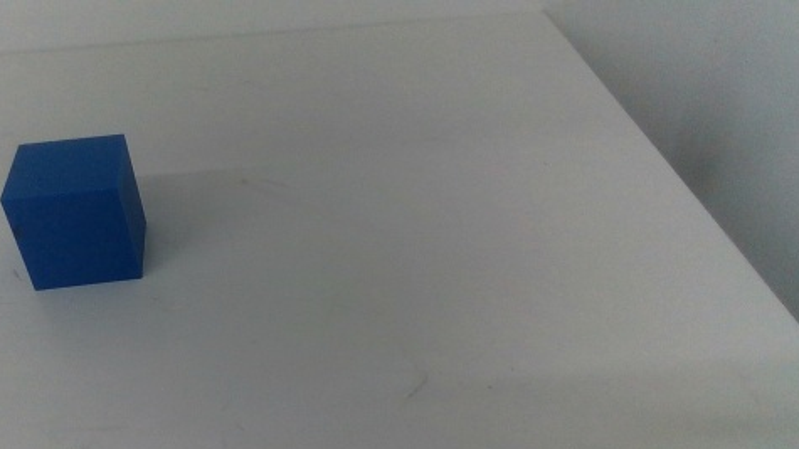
Q: To grasp the blue cube, what opening width is needed (centimeters)?
A: about 6.4 cm
Q: Find the distance between the blue cube and the camera. Report lengths in centimeters.
A: about 34.1 cm
